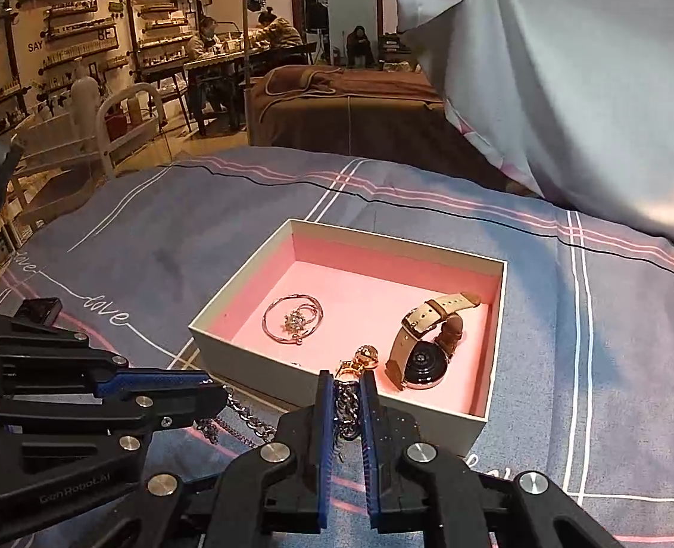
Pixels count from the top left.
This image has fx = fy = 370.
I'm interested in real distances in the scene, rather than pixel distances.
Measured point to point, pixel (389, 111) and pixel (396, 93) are 10.4 centimeters apart.
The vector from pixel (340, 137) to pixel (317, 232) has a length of 89.9 centimeters.
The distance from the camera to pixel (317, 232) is 33.2 centimeters.
